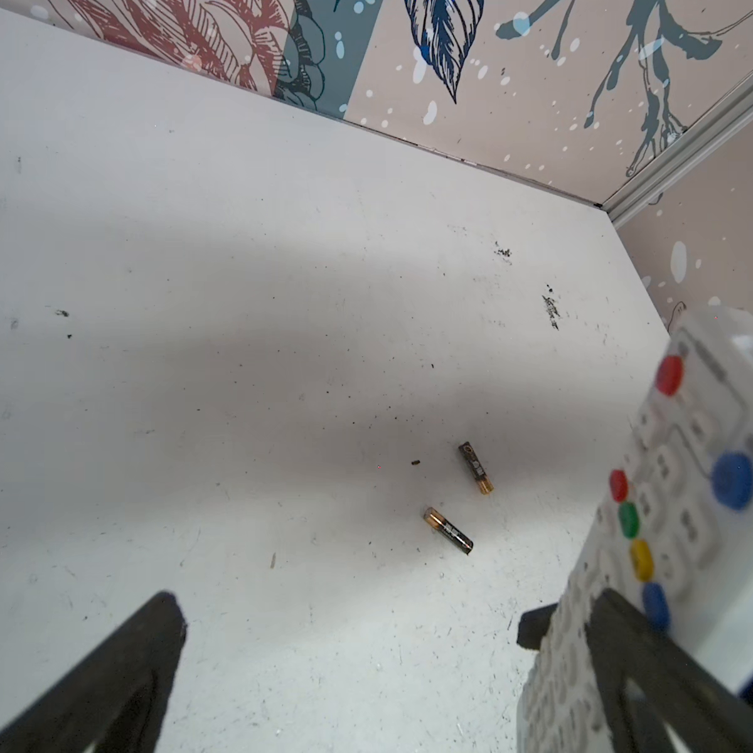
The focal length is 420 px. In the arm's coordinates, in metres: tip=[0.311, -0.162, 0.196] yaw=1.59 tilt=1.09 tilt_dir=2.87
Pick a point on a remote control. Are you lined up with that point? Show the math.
Remote control: pixel (684, 529)
Going straight down, the gripper lands at: (216, 636)
Gap right in the image: about 0.038 m
Gap up in the image: about 0.010 m
Image right, in the arm's axes = (cos(yaw), sin(yaw)) = (cos(1.59), sin(1.59)) = (-0.019, 1.000)
Image up, in the arm's axes = (-sin(yaw), cos(yaw)) = (-1.000, -0.019)
Move = gap right * image right + gap up * image up = 0.038 * (-0.019, 1.000) + 0.010 * (-1.000, -0.019) = (-0.011, 0.038) m
Target = tip + move = (0.311, -0.162) + (-0.011, 0.038) = (0.300, -0.124) m
Distance to move = sqrt((-0.011)^2 + 0.038^2) = 0.040 m
Lined up (within 0.02 m)? 0.040 >= 0.02, so no
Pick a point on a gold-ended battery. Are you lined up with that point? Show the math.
Gold-ended battery: pixel (433, 516)
Going straight down, the gripper lands at: (216, 636)
Gap right in the image: about 0.142 m
Gap up in the image: about 0.072 m
Image right, in the arm's axes = (cos(yaw), sin(yaw)) = (cos(1.59), sin(1.59)) = (-0.019, 1.000)
Image up, in the arm's axes = (-sin(yaw), cos(yaw)) = (-1.000, -0.019)
Move = gap right * image right + gap up * image up = 0.142 * (-0.019, 1.000) + 0.072 * (-1.000, -0.019) = (-0.075, 0.141) m
Target = tip + move = (0.311, -0.162) + (-0.075, 0.141) = (0.236, -0.021) m
Distance to move = sqrt((-0.075)^2 + 0.141^2) = 0.160 m
Lined up (within 0.02 m)? 0.160 >= 0.02, so no
